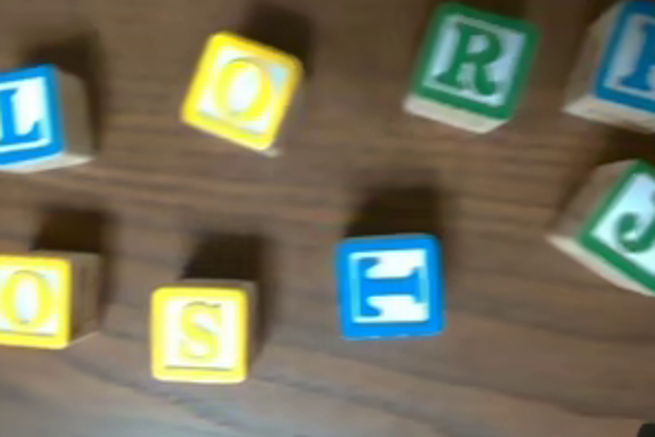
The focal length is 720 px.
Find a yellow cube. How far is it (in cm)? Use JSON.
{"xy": [240, 97], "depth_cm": 22.3}
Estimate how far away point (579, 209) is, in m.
0.22
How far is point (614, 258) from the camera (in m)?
0.21
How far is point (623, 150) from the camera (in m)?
0.23
